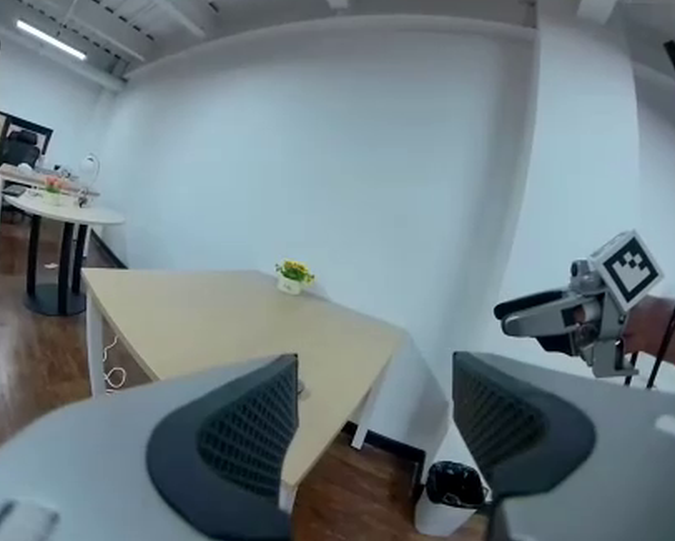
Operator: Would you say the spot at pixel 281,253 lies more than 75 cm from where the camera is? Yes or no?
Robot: yes
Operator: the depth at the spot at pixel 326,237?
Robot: 145.4 cm
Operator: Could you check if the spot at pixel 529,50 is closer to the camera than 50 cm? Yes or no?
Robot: no
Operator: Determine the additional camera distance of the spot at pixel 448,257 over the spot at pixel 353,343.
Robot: 22.8 cm
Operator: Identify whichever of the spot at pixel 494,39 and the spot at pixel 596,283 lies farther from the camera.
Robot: the spot at pixel 494,39
